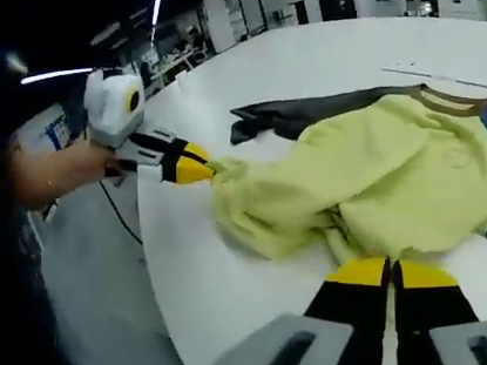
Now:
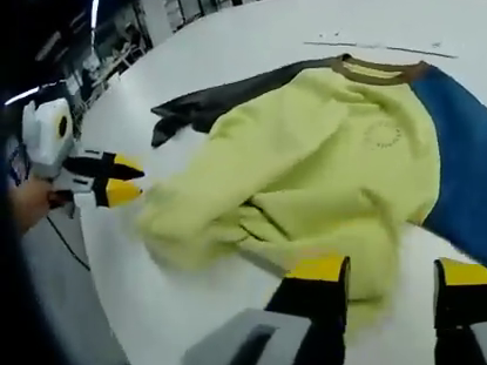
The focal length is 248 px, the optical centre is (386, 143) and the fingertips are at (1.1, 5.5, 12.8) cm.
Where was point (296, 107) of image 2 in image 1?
[381, 127]
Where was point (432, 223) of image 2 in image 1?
out of view
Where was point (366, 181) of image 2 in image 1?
[441, 195]
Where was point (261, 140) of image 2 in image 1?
[348, 151]
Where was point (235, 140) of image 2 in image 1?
[323, 149]
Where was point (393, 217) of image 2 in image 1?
[461, 228]
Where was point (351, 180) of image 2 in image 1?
[428, 193]
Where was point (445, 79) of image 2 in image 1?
out of view
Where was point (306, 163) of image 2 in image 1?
[390, 176]
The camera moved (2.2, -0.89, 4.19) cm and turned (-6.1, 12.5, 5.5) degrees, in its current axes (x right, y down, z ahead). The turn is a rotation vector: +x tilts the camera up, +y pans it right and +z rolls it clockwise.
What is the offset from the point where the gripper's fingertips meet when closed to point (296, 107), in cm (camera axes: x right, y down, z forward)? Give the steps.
In image 1: (381, 127)
Lens distortion: too large to triangulate
Depth by eye: about 28.0 cm
Right of the camera: about -10.8 cm
Down from the camera: about -4.3 cm
Offset = (right, down, depth) - fingertips = (-10.8, -4.3, 28.0) - (1.1, 5.5, 12.8) = (-11.9, -9.8, 15.2) cm
Would closing now pinch that exact spot? no
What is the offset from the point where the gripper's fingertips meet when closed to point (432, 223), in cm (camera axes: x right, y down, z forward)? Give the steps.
In image 1: out of view, so can't triangulate
Depth by eye: about 17.3 cm
Right of the camera: about 3.3 cm
Down from the camera: about 5.9 cm
Offset = (right, down, depth) - fingertips = (3.3, 5.9, 17.3) - (1.1, 5.5, 12.8) = (2.2, 0.4, 4.5) cm
Would closing now pinch that exact spot? no
